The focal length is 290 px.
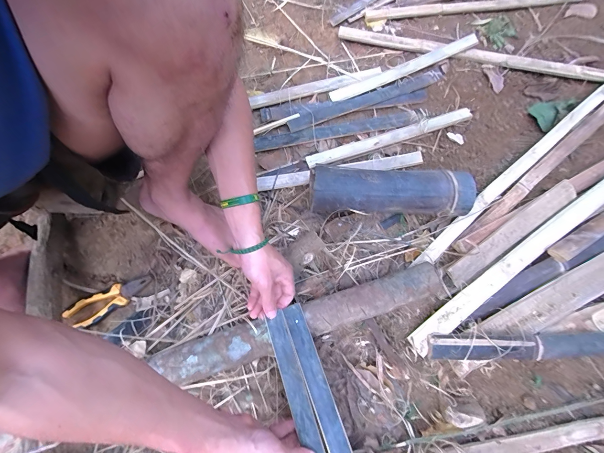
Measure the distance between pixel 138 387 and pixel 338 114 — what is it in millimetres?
612

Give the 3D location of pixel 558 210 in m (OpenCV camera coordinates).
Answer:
(0.523, -0.034, 0.585)

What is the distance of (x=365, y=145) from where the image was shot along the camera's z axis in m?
0.638

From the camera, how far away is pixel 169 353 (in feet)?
1.465

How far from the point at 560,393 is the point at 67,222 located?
3.190ft

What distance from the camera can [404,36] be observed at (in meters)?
0.751

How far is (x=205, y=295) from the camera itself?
1.697ft

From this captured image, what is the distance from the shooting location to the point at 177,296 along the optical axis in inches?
20.87

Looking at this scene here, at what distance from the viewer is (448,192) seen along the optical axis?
540 mm

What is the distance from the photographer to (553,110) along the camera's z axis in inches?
27.24

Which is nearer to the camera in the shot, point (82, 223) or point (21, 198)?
point (21, 198)

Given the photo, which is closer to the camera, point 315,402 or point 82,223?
point 315,402

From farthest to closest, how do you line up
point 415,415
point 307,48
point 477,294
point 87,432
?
1. point 307,48
2. point 477,294
3. point 415,415
4. point 87,432

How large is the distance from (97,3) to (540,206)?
2.414 ft

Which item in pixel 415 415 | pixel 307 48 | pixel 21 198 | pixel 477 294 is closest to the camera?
pixel 21 198

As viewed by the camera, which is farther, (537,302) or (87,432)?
(537,302)

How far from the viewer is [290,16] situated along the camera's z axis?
0.771 metres

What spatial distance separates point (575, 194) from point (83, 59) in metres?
0.809

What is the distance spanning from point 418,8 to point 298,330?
0.904 metres

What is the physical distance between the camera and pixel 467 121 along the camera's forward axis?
2.181 feet

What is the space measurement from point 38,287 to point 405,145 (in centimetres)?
74.4

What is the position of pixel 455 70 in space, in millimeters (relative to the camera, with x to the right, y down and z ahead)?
(384, -390, 720)

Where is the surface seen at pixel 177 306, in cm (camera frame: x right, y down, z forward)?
(-22.0, 14.1, 50.5)
